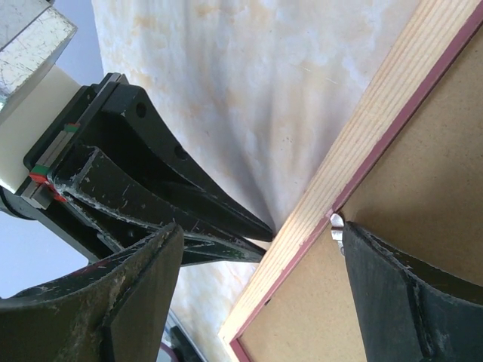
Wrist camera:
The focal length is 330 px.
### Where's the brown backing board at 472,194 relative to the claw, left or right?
right

